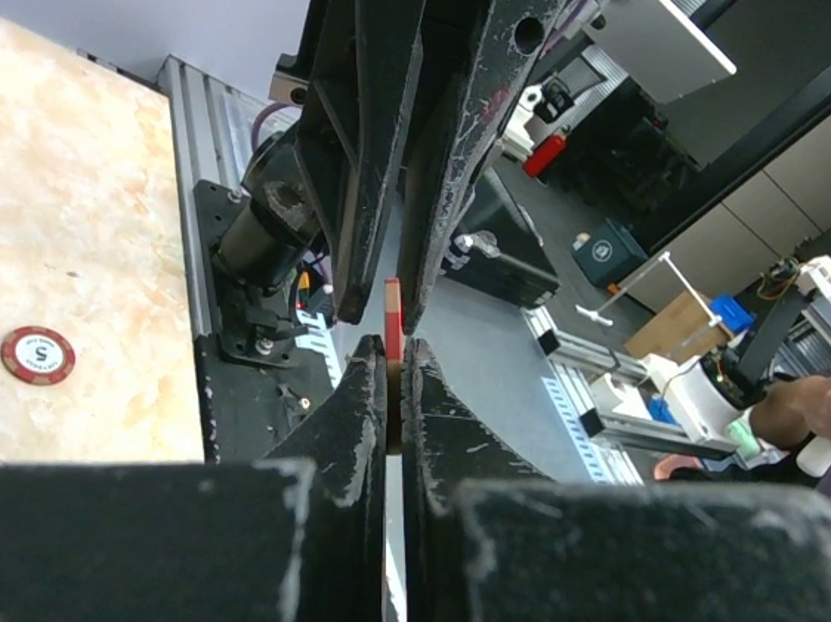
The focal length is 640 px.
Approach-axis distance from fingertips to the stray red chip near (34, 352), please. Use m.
Roughly 0.118 m.
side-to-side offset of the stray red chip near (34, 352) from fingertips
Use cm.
21.0 cm left.
